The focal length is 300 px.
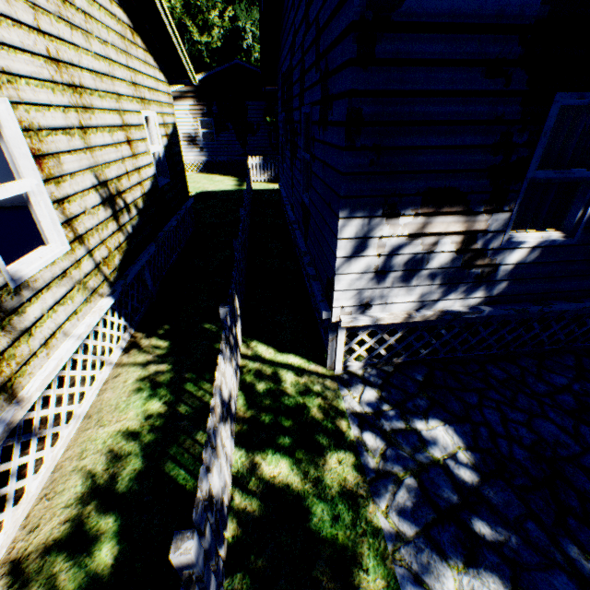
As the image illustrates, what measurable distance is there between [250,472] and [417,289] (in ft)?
9.86

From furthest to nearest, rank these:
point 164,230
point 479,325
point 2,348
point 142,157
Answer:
1. point 164,230
2. point 142,157
3. point 479,325
4. point 2,348

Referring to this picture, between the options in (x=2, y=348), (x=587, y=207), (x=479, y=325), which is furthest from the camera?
(x=479, y=325)

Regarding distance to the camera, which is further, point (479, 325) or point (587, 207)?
point (479, 325)

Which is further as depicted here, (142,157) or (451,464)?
(142,157)

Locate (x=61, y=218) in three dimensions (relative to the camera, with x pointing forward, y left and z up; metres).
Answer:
(3.62, 2.87, 0.93)

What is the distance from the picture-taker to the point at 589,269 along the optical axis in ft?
13.3

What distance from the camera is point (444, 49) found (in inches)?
103

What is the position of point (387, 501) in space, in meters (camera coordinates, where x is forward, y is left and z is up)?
(3.01, -0.94, -2.11)

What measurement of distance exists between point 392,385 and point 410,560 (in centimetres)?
203

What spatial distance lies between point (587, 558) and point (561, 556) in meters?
0.22

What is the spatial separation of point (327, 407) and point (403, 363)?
4.90 feet

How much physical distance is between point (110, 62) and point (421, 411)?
24.6 ft

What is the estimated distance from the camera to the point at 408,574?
2523 mm

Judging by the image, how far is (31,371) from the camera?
3031mm

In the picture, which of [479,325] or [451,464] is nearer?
[451,464]

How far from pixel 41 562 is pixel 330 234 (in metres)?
4.30

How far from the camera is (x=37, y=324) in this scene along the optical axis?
3.14m

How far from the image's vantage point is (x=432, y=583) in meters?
2.48

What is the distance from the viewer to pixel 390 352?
4.54 metres

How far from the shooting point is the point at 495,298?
4117 mm

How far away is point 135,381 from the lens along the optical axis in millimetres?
4441

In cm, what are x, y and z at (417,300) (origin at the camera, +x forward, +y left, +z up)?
(399, -165, -7)
